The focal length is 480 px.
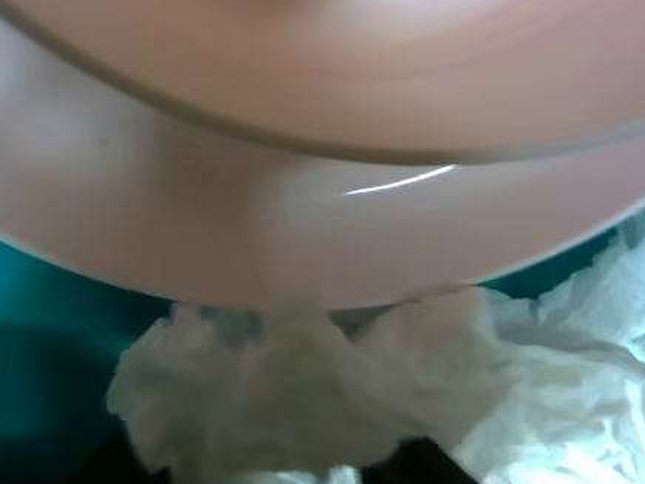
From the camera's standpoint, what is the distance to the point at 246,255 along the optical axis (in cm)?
8.4

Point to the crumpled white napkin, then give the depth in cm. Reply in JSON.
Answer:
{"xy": [302, 370], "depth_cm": 7.8}

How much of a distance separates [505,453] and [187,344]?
6.1cm

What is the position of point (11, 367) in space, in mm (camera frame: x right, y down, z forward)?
(-69, 28, 99)

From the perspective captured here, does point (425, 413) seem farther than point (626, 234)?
No

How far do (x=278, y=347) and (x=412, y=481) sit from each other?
2.8cm

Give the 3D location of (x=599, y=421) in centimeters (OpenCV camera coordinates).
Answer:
(5.2, 3.4, 9.6)

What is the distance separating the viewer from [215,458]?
7.5 cm

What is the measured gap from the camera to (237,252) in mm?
84

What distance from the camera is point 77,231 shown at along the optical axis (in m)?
0.074

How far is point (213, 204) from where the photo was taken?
0.084 metres

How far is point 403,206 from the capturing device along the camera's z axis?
0.089m

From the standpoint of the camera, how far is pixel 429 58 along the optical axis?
8.6 cm

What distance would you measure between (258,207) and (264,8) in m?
0.034

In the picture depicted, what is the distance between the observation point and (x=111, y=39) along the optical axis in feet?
0.248
